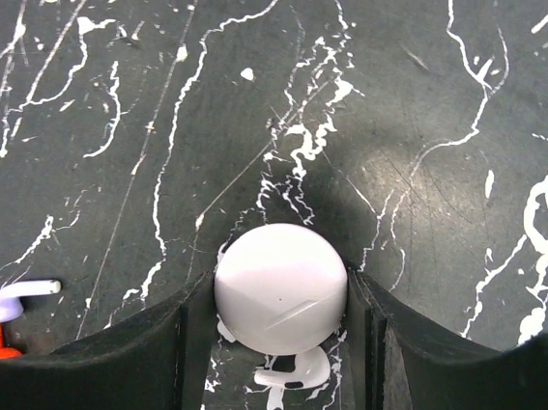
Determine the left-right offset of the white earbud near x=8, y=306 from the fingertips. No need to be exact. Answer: 0.12 m left
